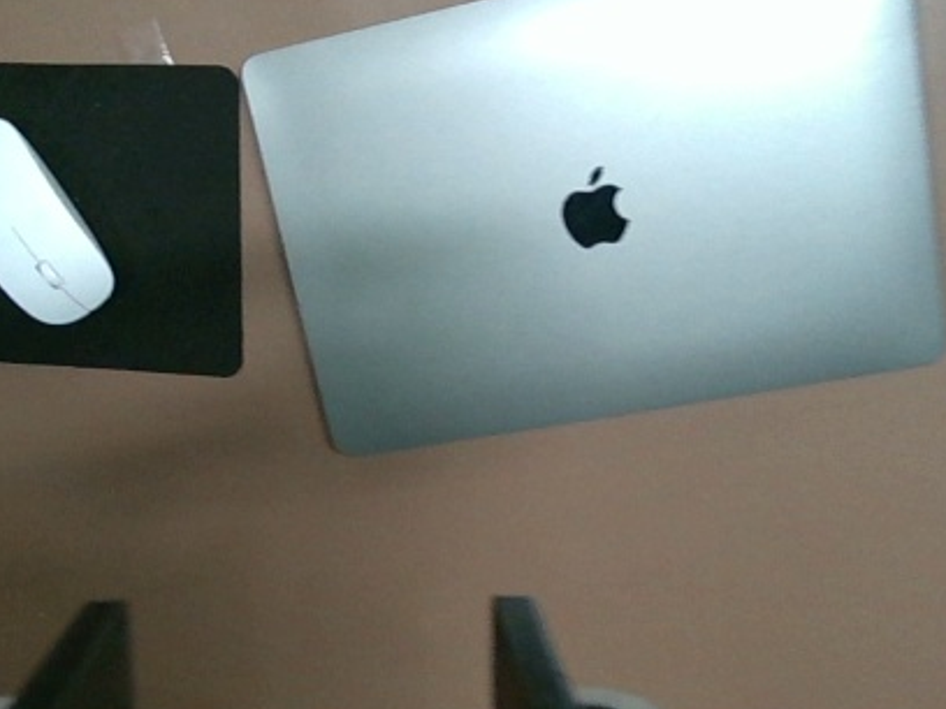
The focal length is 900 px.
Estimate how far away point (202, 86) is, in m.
0.45
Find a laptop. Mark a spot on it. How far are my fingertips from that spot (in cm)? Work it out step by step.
Where the fingertips would meet: pixel (312, 639), depth: about 16.4 cm
Laptop: pixel (636, 186), depth: about 42.7 cm
Forward = object depth - fingertip depth = 42.7 - 16.4 = 26.3 cm
Right of the fingertips: about 13.8 cm
Down from the fingertips: about -11.6 cm
Distance = sqrt(forward^2 + right^2 + down^2) = sqrt(26.3^2 + 13.8^2 + (-11.6)^2) = 31.9 cm
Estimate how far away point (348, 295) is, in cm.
45.9
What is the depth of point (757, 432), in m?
0.45
